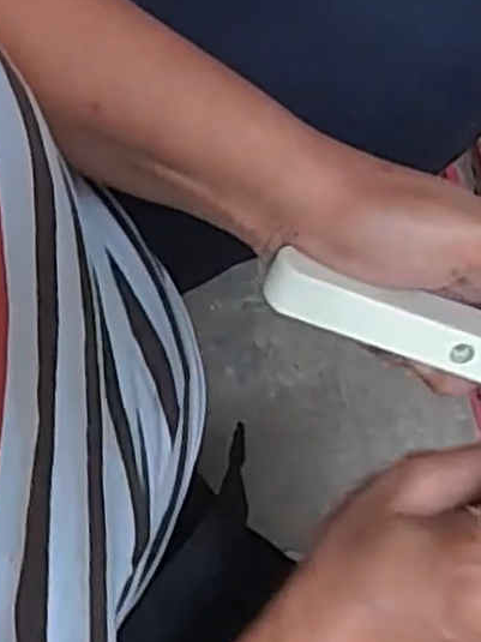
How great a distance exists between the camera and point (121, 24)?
270 millimetres

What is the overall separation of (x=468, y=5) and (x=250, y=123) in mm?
132

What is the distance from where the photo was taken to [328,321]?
0.27 m

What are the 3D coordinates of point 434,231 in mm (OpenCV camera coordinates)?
(59, -28, 253)

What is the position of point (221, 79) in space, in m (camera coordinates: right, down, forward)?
(-0.006, -0.080, 0.269)

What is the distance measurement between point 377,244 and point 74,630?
0.435 feet

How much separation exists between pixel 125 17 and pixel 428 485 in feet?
0.61

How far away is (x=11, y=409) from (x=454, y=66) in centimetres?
25.1

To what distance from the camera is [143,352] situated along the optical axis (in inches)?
13.74

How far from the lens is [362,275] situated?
26.6 cm

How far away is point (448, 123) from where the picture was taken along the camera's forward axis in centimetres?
37.4

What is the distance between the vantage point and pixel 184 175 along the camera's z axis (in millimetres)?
278

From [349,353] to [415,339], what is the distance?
47.9 cm

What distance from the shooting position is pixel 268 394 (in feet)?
2.48

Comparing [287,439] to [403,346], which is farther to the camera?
[287,439]

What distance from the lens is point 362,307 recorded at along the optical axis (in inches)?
10.50

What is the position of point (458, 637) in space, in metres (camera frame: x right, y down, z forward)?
(0.065, 0.092, 0.266)

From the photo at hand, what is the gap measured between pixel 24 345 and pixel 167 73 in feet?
0.38

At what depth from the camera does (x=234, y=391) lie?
2.490 feet
